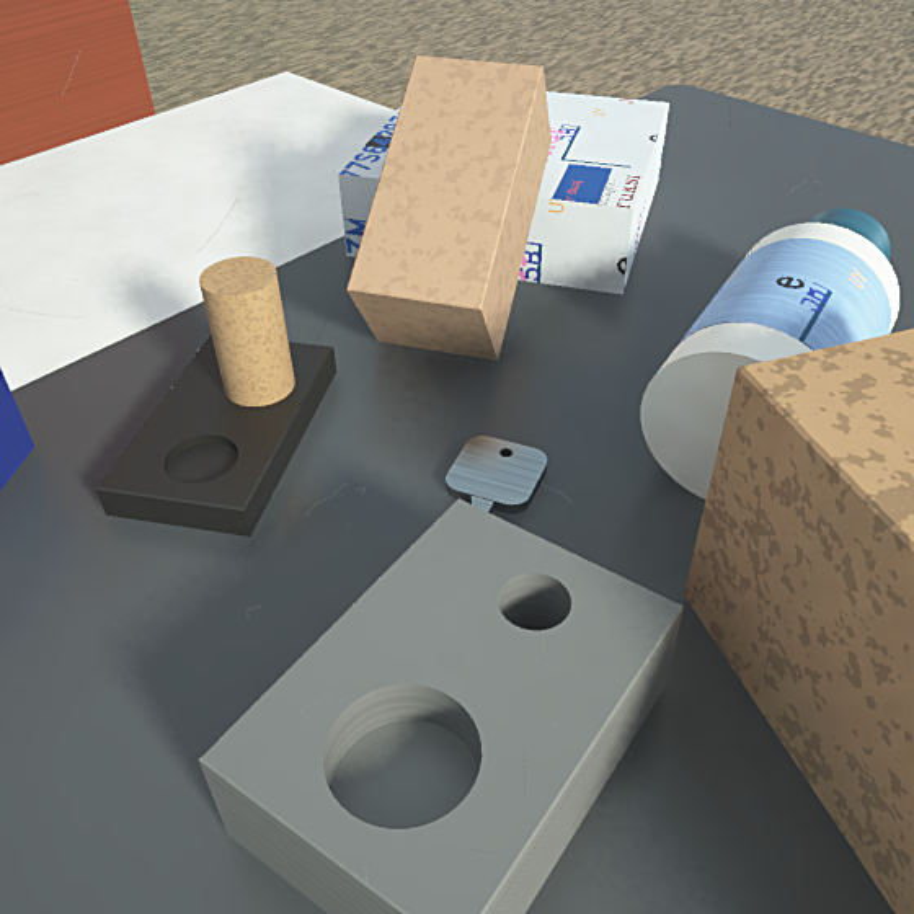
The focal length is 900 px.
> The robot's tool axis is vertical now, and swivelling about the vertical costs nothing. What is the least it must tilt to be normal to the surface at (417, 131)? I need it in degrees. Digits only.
33
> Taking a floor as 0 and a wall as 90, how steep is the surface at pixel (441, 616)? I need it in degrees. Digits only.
0
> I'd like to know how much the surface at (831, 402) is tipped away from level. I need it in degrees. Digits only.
0
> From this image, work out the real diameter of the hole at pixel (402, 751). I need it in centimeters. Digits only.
2.8
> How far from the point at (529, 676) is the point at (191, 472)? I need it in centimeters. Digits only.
12.3
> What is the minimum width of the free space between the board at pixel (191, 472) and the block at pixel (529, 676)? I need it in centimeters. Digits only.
5.5
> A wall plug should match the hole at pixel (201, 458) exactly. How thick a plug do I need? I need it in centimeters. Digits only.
2.0
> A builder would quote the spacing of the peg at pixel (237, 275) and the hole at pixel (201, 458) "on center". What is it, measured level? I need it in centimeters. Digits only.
3.5
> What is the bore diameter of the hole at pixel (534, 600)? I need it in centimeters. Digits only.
1.5
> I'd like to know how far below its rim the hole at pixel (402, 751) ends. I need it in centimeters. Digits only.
1.3
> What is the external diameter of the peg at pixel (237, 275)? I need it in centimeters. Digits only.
2.1
